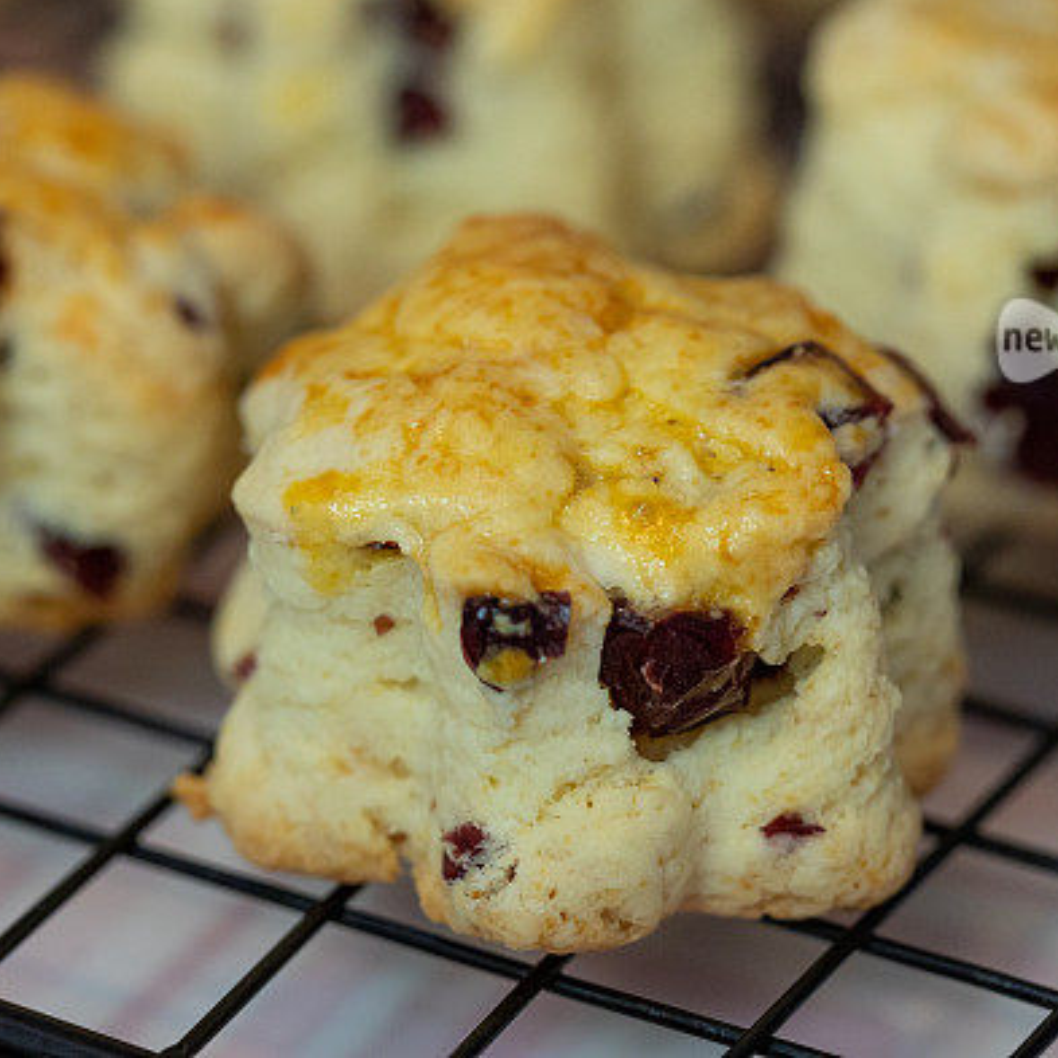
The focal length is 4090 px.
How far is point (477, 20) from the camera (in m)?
0.37
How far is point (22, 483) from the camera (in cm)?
32.7
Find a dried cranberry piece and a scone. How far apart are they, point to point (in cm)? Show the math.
Dried cranberry piece: pixel (1051, 434), depth ≈ 34.1 cm
Scone: pixel (590, 598), depth ≈ 28.1 cm
Offset in the image plane ≈ 4.1 cm
Depth offset = 34.1 - 28.1 = 6.0 cm
Total distance = √(offset in the image plane² + depth offset²) = √(4.1² + 6.0²) = 7.3 cm
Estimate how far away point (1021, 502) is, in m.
0.34
